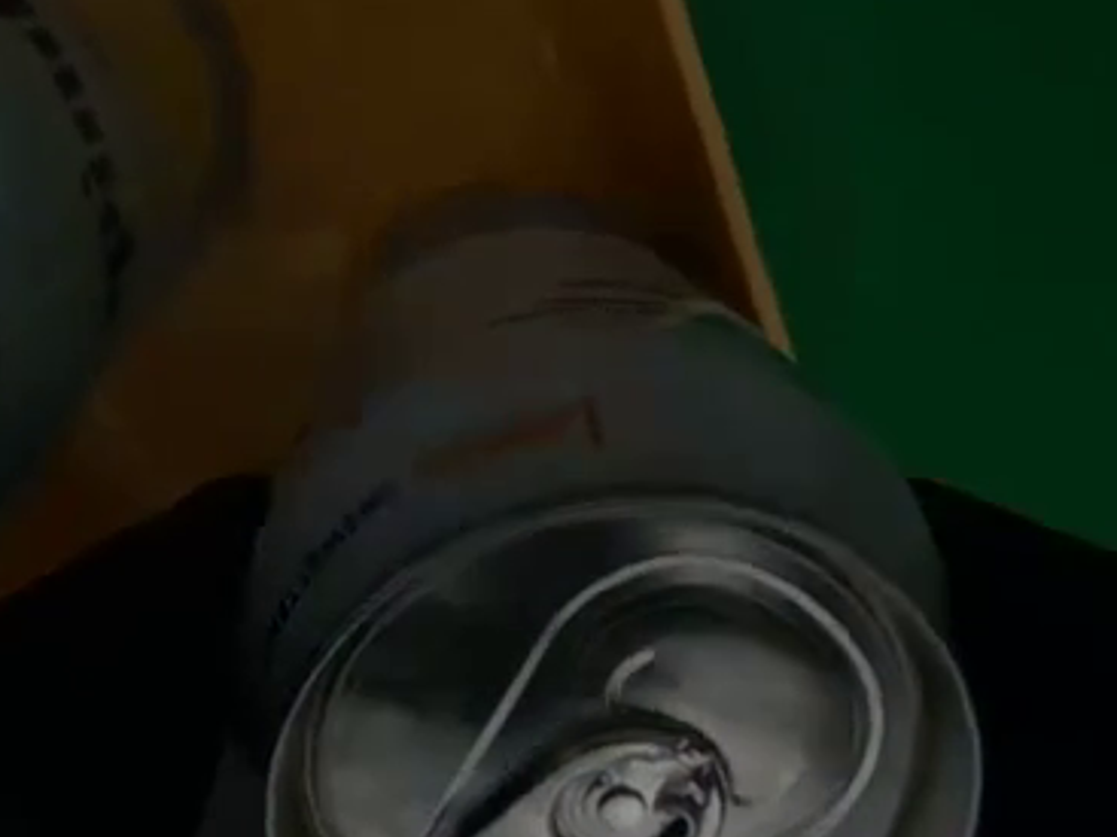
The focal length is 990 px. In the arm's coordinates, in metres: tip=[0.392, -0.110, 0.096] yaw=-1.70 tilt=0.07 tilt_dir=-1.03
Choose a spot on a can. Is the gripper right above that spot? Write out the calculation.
Can: at (604, 677)
Going straight down, the gripper lands at: (558, 526)
Error right in the image ≈ -0.002 m
Error up in the image ≈ 0.007 m (as if seen from straight overhead; perspective puts the point's pixel below the landing spot)
Image right, in the arm's axes = (cos(yaw), sin(yaw)) = (cos(-1.70), sin(-1.70)) = (-0.129, -0.992)
Image up, in the arm's axes = (-sin(yaw), cos(yaw)) = (0.992, -0.129)
Move = error right × image right + error up × image up = -0.002 × (-0.129, -0.992) + 0.007 × (0.992, -0.129) = (0.007, 0.001) m
New position = tip + move = (0.392, -0.110) + (0.007, 0.001) = (0.399, -0.109) m
Length of the move = √(0.007² + 0.001²) = 0.007 m
Lined up (within 0.02 m)? 0.007 < 0.02, so yes
